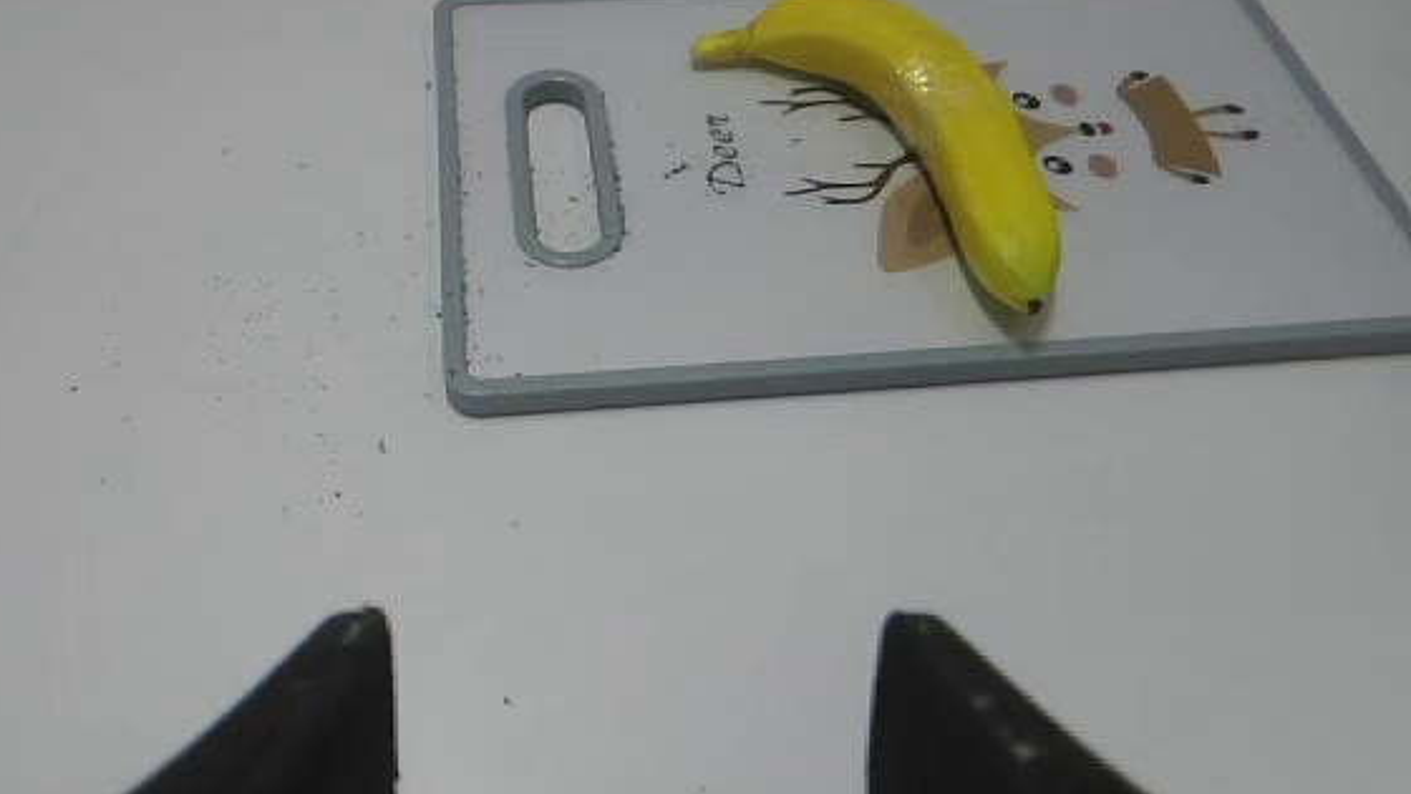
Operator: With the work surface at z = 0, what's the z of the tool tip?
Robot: 216 millimeters
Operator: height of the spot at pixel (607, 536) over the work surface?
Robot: 0 millimeters
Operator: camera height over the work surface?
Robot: 330 millimeters
